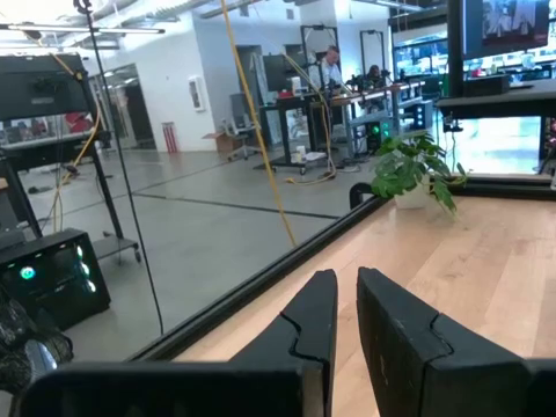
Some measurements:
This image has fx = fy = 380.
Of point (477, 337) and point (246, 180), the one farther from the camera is point (246, 180).
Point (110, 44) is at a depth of 5.1 m.
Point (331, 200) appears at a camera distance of 3.2 m.
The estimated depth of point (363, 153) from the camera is 4.2 m.
